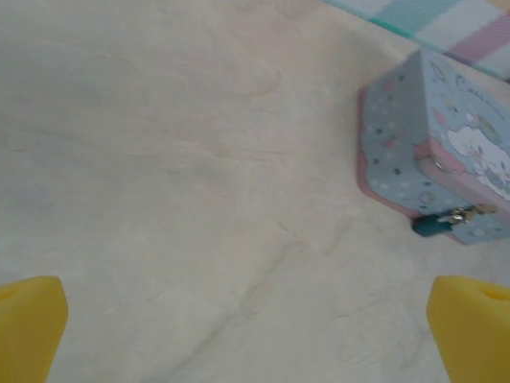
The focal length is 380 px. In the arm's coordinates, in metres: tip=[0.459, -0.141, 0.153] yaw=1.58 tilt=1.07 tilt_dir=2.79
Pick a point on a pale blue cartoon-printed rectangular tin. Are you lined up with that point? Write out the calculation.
Pale blue cartoon-printed rectangular tin: at (442, 148)
Spot straight below the gripper: (106, 329)
Offset right in the image ≈ 0.209 m
Offset up in the image ≈ 0.128 m
Image right, in the arm's axes = (cos(yaw), sin(yaw)) = (cos(1.58), sin(1.58)) = (-0.009, 1.000)
Image up, in the arm's axes = (-sin(yaw), cos(yaw)) = (-1.000, -0.009)
Move = offset right × image right + offset up × image up = 0.209 × (-0.009, 1.000) + 0.128 × (-1.000, -0.009) = (-0.130, 0.208) m
Target = tip + move = (0.459, -0.141) + (-0.130, 0.208) = (0.329, 0.067) m
Length of the move = √((-0.130)² + 0.208²) = 0.245 m
Lined up (within 0.02 m)? 0.245 ≥ 0.02, so no
